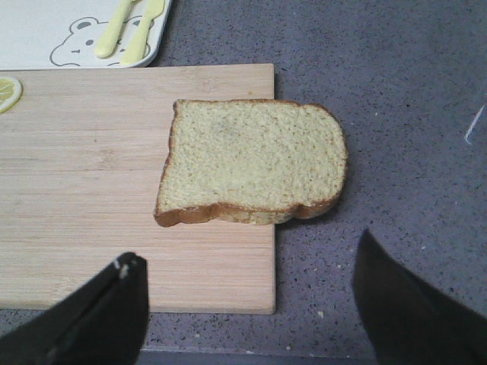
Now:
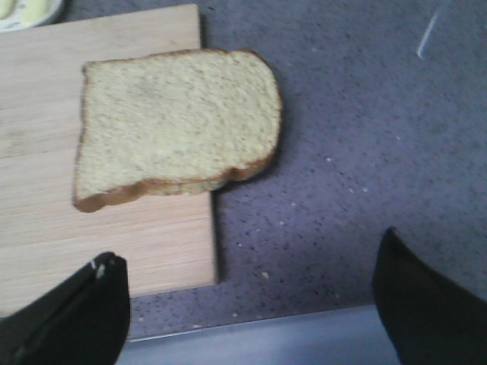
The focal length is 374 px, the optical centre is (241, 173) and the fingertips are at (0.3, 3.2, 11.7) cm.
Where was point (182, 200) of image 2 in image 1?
[248, 228]
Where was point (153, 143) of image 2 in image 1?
[229, 173]
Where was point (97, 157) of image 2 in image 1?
[180, 178]
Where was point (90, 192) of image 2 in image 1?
[171, 207]
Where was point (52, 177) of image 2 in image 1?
[136, 192]
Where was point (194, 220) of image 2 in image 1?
[258, 248]
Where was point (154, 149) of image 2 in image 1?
[230, 178]
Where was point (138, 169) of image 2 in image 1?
[214, 193]
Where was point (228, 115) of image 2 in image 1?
[297, 157]
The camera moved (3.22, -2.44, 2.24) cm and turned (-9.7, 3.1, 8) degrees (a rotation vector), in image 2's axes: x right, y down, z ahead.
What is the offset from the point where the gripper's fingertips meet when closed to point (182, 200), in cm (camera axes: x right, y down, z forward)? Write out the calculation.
Match in image 1: (248, 228)
Lens distortion: small
With the camera's turn undone = (248, 228) rotated by (9.7, -3.1, -8) degrees = (231, 164)
Parallax in x = 231 − 182 = 49 px
Pixels from centre = 231 − 241 = -10 px
Depth = (focal length × move right − pixels from centre × move ahead) / parallax = (374 × 3.22 − (-10) × 2.24) / 49 = (1204.28 − (-22.4)) / 49 = 1226.68 / 49 = 25.0 cm
Right of the camera = (x − centre x) × depth / focal length = (182 − 241) × 25.0 / 374 = -3.9 cm
Down from the camera = (y − centre y) × depth / focal length = (200 − 173) × 25.0 / 374 = 1.8 cm
Offset = (right, down, depth) − fingertips = (-3.9, 1.8, 25.0) − (0.3, 3.2, 11.7) = (-4.2, -1.4, 13.3) cm
Between the fingers? no
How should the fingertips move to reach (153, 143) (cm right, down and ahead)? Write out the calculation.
Match in image 1: (229, 173)
Lens distortion: small
With the camera's turn undone = (229, 173) rotated by (9.7, -3.1, -8) degrees = (204, 112)
Parallax in x = 204 − 153 = 51 px
Pixels from centre = 204 − 241 = -37 px
Depth = (focal length × move right − pixels from centre × move ahead) / parallax = (374 × 3.22 − (-37) × 2.24) / 51 = (1204.28 − (-82.88)) / 51 = 1287.16 / 51 = 25.2 cm
Right of the camera = (x − centre x) × depth / focal length = (153 − 241) × 25.2 / 374 = -5.9 cm
Down from the camera = (y − centre y) × depth / focal length = (143 − 173) × 25.2 / 374 = -2.0 cm
Offset = (right, down, depth) − fingertips = (-5.9, -2.0, 25.2) − (0.3, 3.2, 11.7) = (-6.2, -5.2, 13.5) cm
Between the fingers? no
